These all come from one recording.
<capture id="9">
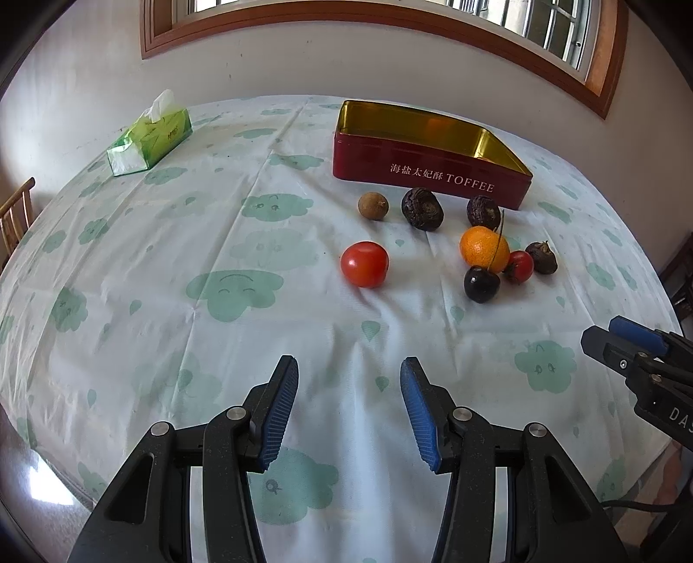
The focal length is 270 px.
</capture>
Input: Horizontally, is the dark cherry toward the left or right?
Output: Right.
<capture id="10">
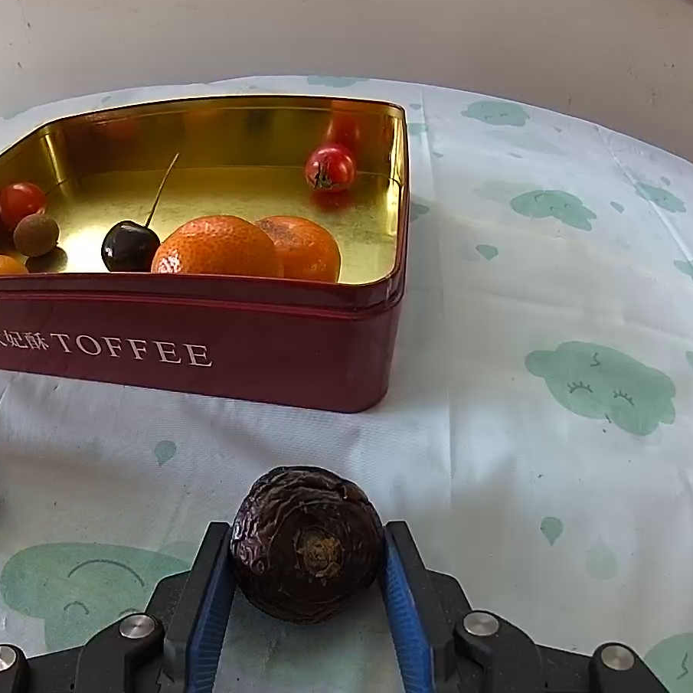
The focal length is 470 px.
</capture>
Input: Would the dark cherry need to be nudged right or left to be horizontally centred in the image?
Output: Right.
